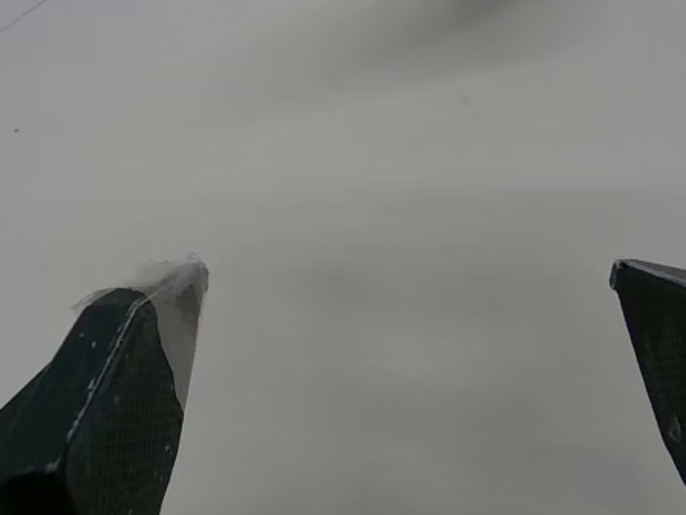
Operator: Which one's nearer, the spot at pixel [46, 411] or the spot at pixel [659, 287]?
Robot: The spot at pixel [46, 411] is closest.
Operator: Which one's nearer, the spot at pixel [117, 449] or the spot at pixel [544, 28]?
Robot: The spot at pixel [117, 449] is closest.
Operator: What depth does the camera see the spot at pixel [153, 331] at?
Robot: Looks like 7.8 centimetres.
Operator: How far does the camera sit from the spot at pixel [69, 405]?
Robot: 6.1 centimetres, roughly.
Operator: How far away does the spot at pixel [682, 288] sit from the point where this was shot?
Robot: I'd estimate 8.1 centimetres.
